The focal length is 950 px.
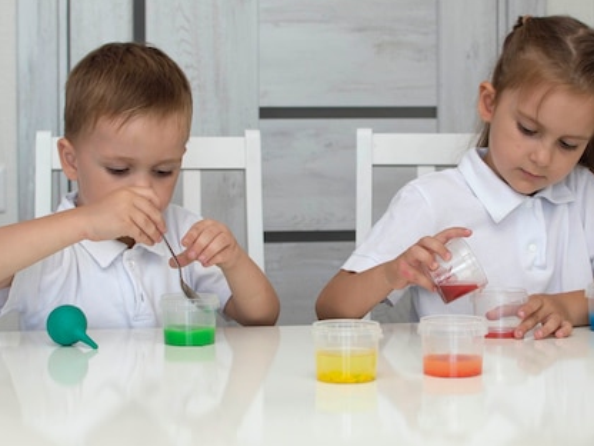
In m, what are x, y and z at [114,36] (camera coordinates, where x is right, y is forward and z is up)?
(-0.48, 2.49, 0.49)

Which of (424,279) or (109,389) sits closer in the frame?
(109,389)

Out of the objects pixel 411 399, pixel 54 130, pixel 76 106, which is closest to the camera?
pixel 411 399

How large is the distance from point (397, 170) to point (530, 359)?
4.95 ft

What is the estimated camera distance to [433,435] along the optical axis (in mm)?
764

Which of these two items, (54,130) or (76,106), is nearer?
(76,106)

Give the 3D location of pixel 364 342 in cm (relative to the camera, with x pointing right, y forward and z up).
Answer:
(7, 98, -12)

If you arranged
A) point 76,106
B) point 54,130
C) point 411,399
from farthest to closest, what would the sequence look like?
1. point 54,130
2. point 76,106
3. point 411,399

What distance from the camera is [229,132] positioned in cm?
254

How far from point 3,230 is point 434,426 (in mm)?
794

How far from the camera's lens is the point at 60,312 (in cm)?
122

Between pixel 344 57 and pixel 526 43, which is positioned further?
pixel 344 57

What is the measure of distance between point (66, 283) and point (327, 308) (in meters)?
0.43

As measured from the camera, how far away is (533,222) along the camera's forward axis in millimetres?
1683

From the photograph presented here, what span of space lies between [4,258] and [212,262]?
293mm

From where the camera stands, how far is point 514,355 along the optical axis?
115 centimetres

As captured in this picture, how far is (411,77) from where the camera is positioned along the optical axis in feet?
8.54

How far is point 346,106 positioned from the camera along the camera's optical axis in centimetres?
259

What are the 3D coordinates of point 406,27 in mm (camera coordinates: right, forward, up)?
(300, 2599, 535)

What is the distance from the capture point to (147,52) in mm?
1630

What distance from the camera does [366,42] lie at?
259cm

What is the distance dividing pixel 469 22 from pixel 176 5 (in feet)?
2.62

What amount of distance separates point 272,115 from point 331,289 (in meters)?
1.05
